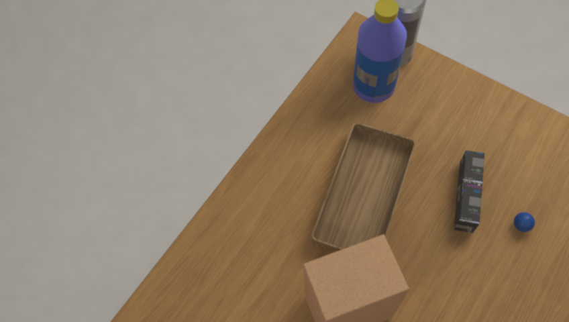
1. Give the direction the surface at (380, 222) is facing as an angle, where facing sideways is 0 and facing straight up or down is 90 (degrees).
90 deg
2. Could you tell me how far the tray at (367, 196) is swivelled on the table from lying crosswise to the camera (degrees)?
69 deg
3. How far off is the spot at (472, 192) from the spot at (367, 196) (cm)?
14 centimeters
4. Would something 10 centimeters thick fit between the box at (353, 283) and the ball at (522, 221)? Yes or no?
Yes
